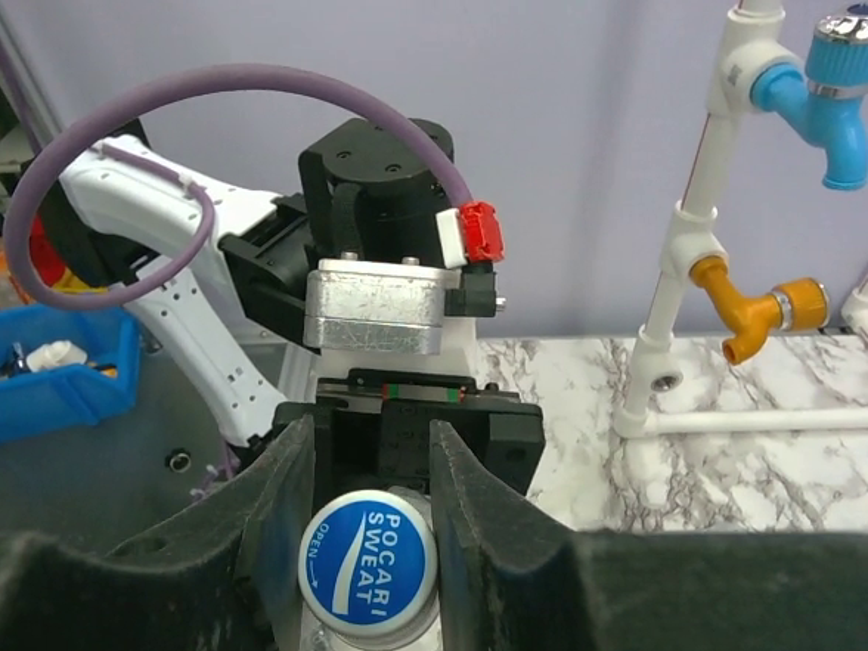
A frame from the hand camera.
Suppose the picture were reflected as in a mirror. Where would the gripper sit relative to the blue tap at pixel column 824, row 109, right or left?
right

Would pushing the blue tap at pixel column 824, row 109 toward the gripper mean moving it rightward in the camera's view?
no

